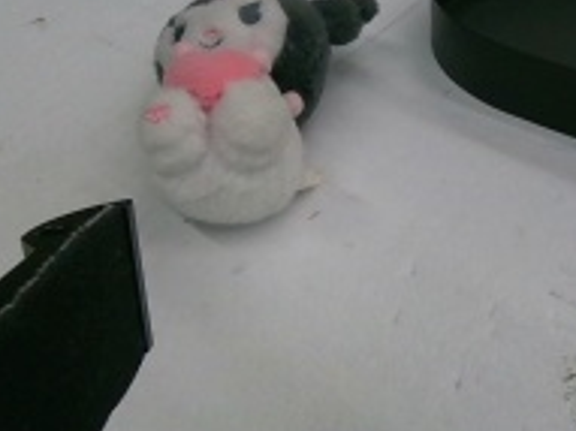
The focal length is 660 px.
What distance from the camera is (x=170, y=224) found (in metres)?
0.237

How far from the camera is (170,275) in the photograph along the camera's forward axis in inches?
8.67

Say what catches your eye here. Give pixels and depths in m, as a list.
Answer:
- plush (236, 110): 0.198 m

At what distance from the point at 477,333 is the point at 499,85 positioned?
11.2cm

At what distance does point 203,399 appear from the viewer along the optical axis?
185 millimetres

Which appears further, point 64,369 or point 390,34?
point 390,34

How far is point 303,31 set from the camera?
23.8 cm

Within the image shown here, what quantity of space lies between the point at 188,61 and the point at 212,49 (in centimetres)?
1.9

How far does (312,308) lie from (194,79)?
3.12 inches

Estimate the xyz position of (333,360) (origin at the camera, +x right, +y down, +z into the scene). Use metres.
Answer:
(0.013, 0.041, 0.187)

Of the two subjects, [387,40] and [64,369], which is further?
[387,40]

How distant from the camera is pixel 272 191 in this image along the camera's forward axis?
0.215 meters

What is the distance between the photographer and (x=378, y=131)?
25.9cm

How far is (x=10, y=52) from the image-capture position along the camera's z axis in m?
0.346

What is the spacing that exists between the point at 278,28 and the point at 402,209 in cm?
7.7

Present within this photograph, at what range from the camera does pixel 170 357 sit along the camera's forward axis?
0.197 meters

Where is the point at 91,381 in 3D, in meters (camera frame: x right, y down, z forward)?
(-0.023, 0.020, 0.083)

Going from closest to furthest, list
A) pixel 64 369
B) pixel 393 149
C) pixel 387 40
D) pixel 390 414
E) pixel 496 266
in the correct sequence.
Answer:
pixel 64 369 → pixel 390 414 → pixel 496 266 → pixel 393 149 → pixel 387 40
